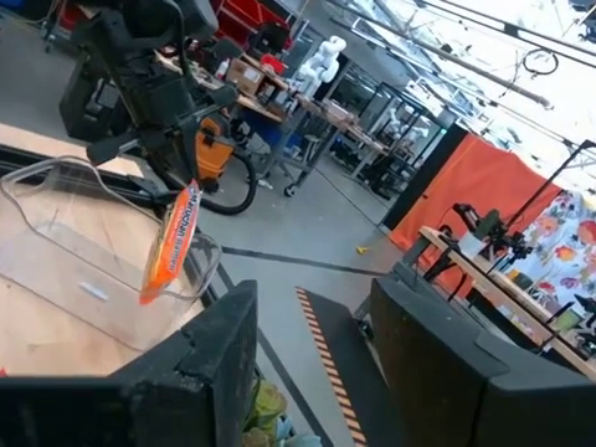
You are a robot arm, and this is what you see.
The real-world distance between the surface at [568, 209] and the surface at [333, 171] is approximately 2.91 meters.
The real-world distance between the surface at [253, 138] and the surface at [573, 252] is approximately 3.17 meters.
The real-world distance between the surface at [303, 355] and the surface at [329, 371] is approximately 0.17 meters.
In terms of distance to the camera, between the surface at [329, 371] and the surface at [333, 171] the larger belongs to the surface at [333, 171].
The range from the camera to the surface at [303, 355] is 2.19 meters.
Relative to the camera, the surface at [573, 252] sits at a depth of 3.72 meters.
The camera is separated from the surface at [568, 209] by 3.76 meters.
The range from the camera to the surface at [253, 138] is 4.18 meters.
